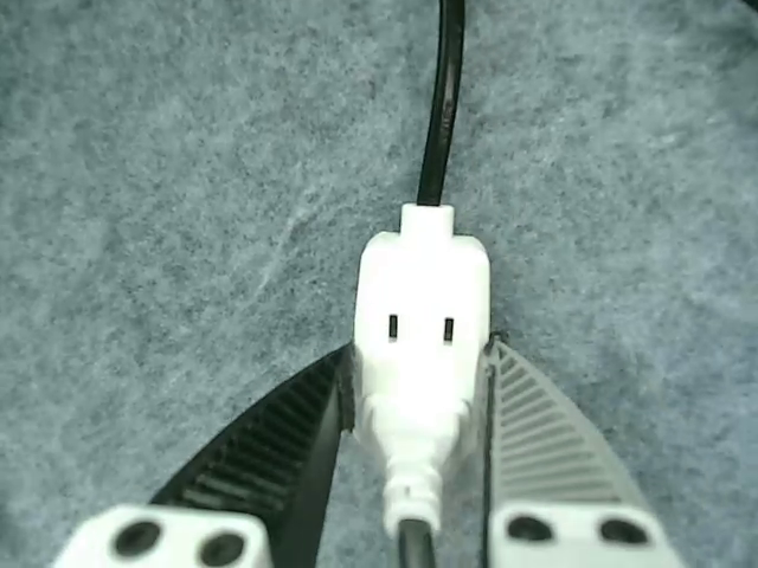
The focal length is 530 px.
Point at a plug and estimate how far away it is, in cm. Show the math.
Pixel: (422, 302)
Opposite edges: (413, 517), (427, 206)
Apparent size = sqrt((427 - 413)**2 + (517 - 206)**2) = 311 px
Actual size ~ 6.1 cm
Distance = focal length * actual size / apparent size = 530 * 6.1 / 311 = 10.4 cm
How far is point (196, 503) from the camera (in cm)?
8.1
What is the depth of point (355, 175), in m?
0.125
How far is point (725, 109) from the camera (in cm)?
11.5
